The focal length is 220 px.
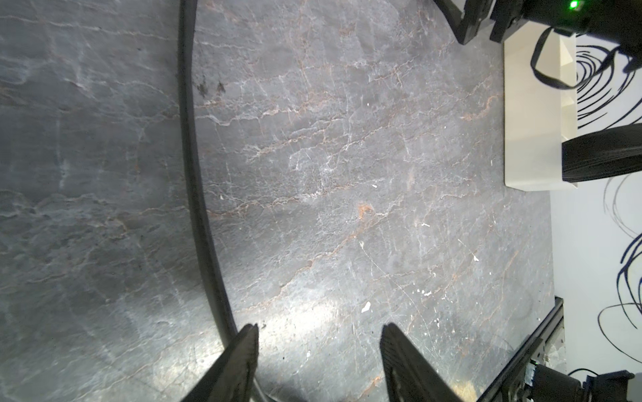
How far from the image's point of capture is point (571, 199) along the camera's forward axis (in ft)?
1.780

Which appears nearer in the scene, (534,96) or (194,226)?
(194,226)

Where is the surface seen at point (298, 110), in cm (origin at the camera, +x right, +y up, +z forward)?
(-1.6, 6.6, 17.1)

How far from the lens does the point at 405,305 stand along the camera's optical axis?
236mm

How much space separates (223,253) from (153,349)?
5.6 centimetres

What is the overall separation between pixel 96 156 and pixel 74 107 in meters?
0.022

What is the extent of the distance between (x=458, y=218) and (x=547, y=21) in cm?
19.8

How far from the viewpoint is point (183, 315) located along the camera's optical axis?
0.418 ft

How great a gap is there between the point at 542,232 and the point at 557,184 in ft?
0.772

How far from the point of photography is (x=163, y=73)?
124mm

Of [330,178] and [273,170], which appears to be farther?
[330,178]

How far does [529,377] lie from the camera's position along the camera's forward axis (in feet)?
1.275

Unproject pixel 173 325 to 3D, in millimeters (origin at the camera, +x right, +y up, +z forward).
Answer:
(-81, -64, 125)

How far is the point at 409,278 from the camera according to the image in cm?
24.2

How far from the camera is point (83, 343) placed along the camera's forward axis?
0.346 ft

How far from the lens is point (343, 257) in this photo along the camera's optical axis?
19.3 centimetres

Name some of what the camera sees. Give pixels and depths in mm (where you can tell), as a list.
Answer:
- coiled black belt [601,156]
- long black belt [190,139]: 130 mm

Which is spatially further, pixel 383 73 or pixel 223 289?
pixel 383 73
